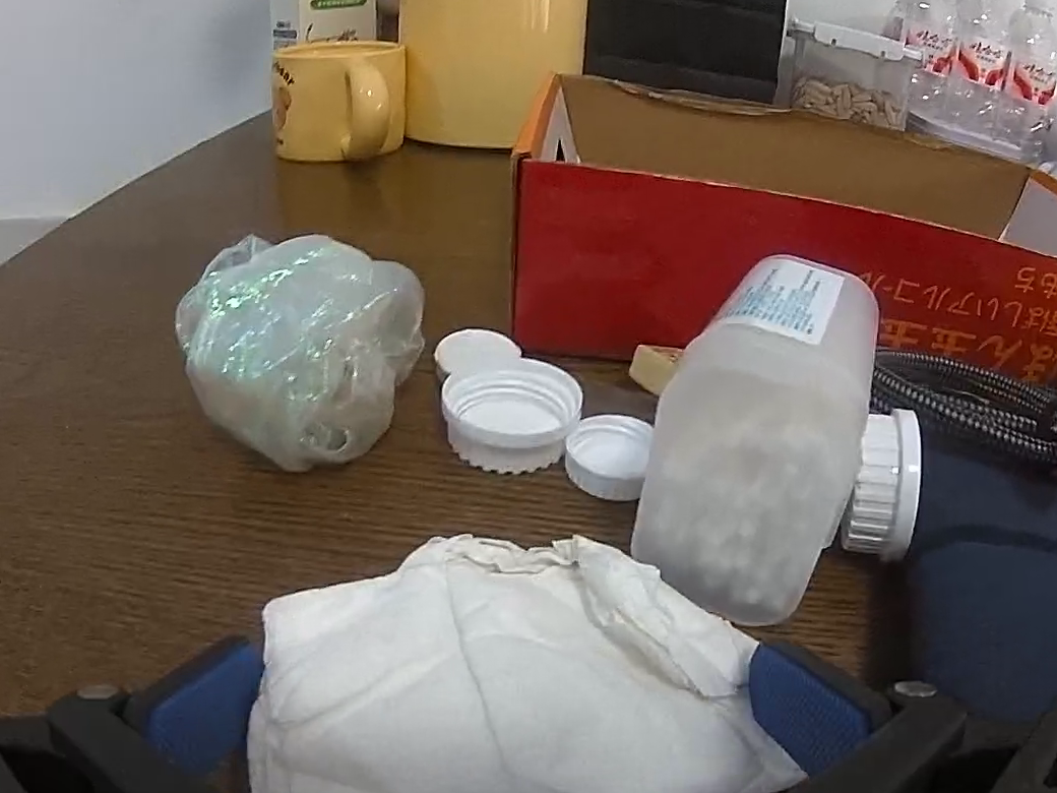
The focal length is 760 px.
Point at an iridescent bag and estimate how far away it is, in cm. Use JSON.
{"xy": [298, 353], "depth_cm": 18.2}
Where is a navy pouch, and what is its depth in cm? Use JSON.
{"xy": [1024, 607], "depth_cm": 13.7}
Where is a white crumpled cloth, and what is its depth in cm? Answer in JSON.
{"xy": [506, 698], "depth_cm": 12.5}
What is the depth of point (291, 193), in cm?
42.3
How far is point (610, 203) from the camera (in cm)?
23.1
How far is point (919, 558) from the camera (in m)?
0.164
